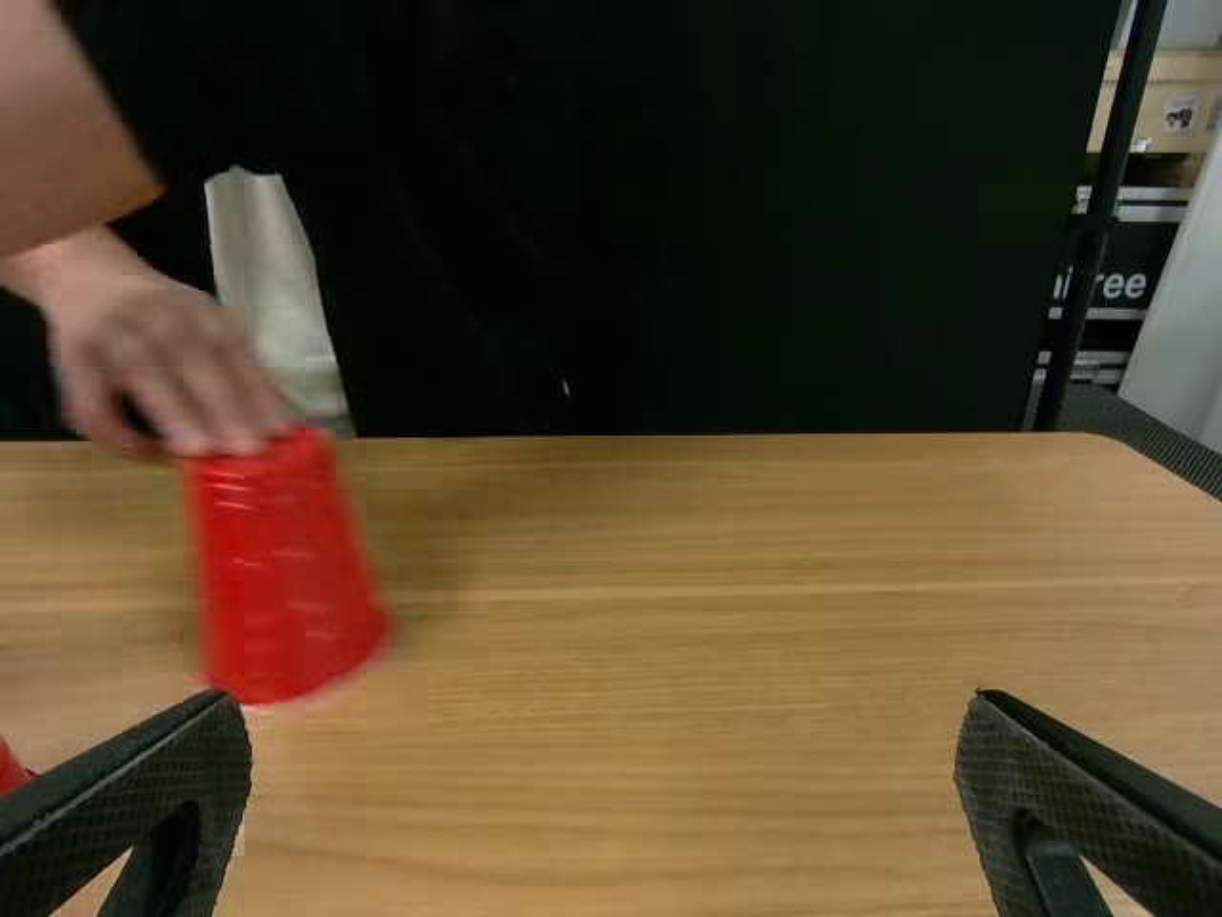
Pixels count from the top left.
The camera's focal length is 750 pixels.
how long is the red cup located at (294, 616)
Based on the photo, the length of the red cup located at (294, 616) is estimated at 12 cm.
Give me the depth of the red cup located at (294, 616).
The red cup located at (294, 616) appears at a camera distance of 35 cm.
